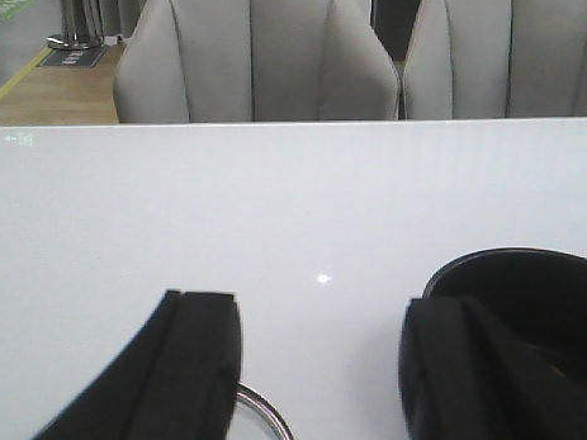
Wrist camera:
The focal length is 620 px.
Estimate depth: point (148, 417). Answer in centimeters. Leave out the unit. 8.3
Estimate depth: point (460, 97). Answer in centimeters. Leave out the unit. 117.1
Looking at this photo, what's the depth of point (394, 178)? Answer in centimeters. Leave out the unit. 75.1
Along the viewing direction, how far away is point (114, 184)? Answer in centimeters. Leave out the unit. 72.6
